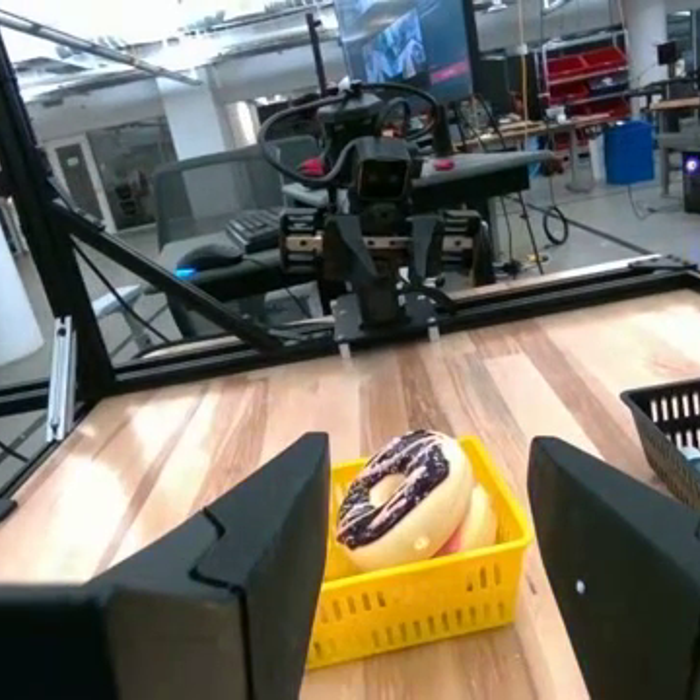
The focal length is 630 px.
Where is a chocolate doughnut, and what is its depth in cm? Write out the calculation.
Position in the image: (407, 498)
Edges: (351, 557), (460, 448)
Apparent size = sqrt((460 - 351)^2 + (557 - 448)^2) = 154 px
Real size ≈ 7.6 cm
Depth = focal length * real size / apparent size = 630 * 7.6 / 154 = 31.1 cm
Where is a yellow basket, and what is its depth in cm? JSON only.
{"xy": [438, 599], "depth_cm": 30.0}
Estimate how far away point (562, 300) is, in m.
0.762
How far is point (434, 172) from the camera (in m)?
1.175
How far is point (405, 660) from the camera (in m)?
0.310
